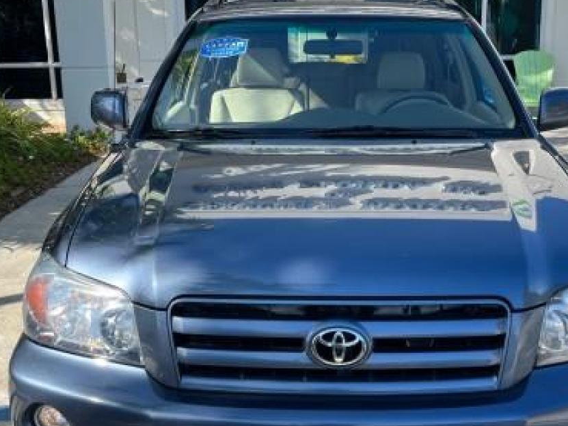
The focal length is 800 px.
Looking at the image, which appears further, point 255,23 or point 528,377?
point 255,23

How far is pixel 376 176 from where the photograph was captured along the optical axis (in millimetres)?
2907

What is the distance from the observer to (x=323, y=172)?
2946 millimetres

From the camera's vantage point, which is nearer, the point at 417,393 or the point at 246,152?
the point at 417,393

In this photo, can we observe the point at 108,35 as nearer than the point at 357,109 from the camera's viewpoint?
No

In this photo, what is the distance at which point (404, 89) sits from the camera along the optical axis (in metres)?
3.79

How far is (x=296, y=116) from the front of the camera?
12.1ft

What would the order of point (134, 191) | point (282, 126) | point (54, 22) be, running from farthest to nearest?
1. point (54, 22)
2. point (282, 126)
3. point (134, 191)

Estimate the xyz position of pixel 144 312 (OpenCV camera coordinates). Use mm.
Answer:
(-404, 290, 2335)

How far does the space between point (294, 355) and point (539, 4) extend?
1206 cm

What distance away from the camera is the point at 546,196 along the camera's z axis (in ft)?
8.97

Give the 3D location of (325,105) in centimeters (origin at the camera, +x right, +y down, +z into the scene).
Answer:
(20, -50, 374)

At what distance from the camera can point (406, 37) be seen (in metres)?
3.94

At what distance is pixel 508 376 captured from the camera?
2.26 meters

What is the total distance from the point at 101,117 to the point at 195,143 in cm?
88

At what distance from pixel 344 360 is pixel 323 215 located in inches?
19.3

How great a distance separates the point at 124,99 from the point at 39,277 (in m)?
1.73

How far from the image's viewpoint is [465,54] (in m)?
3.95

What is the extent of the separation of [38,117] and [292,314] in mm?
12201

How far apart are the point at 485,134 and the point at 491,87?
43 cm

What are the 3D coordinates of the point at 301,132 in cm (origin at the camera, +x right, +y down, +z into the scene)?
(8, -35, 352)

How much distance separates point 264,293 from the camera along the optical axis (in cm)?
226

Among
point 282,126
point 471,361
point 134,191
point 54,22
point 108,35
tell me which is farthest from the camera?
point 54,22
